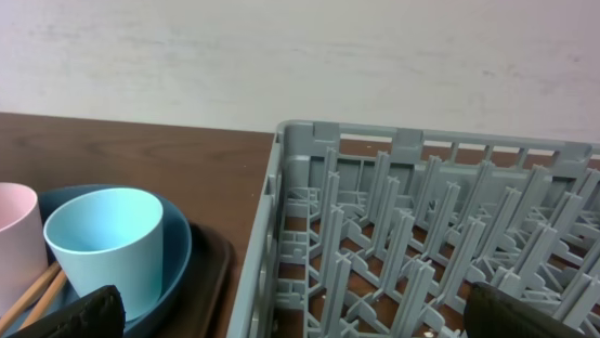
Q: Which of the image's two halves, right or left, should you print if you want the light blue cup in the print?
A. left
B. right
A: A
Q: From the wrist camera's view, on which side of the gripper, left or right, could another object sit while sharing the light blue cup's side?
A. right
B. left
A: B
